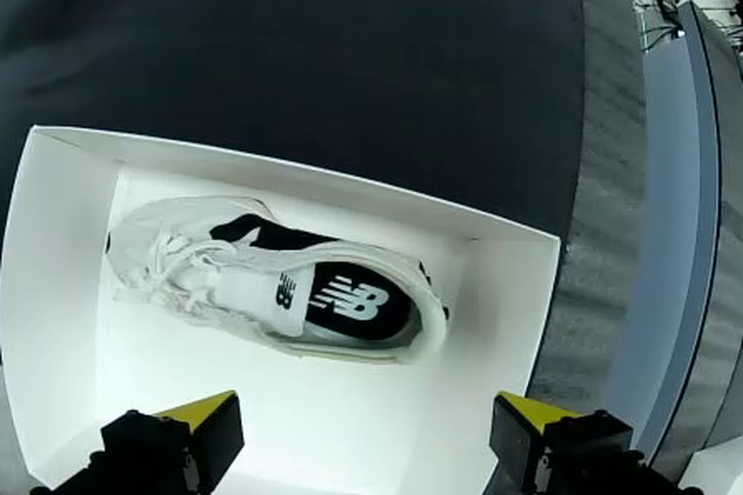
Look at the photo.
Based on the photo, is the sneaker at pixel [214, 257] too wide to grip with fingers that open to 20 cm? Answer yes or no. no
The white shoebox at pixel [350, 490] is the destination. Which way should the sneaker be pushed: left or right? right
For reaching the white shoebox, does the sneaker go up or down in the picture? down
